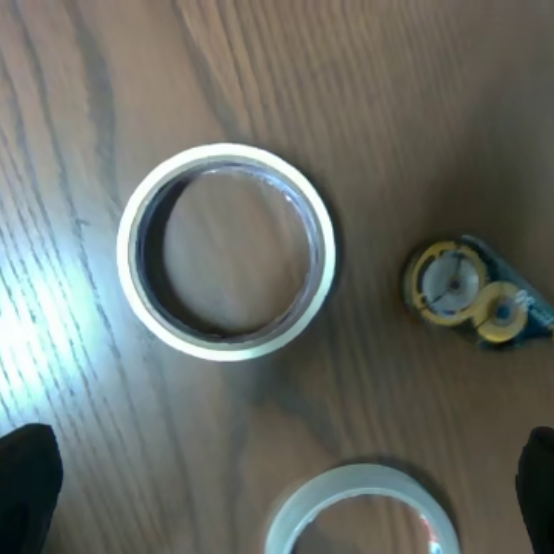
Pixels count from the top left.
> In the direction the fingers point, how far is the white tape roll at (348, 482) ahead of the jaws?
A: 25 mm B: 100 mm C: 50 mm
B
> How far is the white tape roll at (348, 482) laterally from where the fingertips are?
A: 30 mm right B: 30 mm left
A
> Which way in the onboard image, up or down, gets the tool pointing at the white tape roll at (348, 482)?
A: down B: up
A
